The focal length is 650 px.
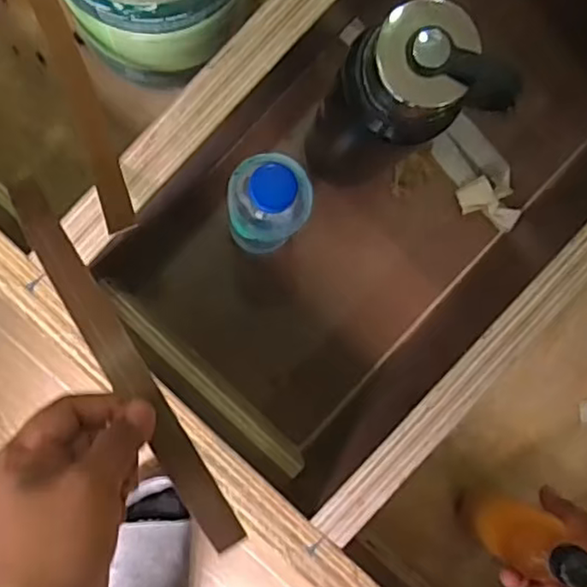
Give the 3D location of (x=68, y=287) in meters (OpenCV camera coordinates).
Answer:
(-0.131, -0.004, 0.372)

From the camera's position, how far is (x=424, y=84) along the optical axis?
1.329ft

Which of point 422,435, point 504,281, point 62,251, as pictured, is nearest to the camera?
point 62,251

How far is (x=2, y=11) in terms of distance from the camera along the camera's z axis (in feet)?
2.003

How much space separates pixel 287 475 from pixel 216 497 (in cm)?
21.5

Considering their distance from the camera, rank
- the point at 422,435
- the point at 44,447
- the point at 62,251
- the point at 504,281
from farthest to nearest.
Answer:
the point at 504,281
the point at 422,435
the point at 62,251
the point at 44,447

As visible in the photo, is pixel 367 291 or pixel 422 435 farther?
pixel 367 291

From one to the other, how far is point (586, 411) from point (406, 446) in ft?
0.881

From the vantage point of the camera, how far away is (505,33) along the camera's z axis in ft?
2.187

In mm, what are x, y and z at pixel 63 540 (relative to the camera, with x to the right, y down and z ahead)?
(-107, 115, 294)

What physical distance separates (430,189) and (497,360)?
0.685ft

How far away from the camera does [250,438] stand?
1.956 ft

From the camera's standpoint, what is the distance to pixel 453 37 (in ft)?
1.287

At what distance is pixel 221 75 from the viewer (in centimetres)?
49.5

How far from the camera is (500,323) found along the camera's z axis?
52.0cm

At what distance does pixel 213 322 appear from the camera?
0.645m

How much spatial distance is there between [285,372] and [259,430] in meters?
0.078

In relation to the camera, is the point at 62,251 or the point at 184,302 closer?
the point at 62,251

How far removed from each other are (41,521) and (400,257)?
45.1cm

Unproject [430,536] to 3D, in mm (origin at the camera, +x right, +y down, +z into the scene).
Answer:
(138, 245, 649)

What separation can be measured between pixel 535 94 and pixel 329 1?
10.46 inches

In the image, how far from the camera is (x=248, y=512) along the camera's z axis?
505 millimetres
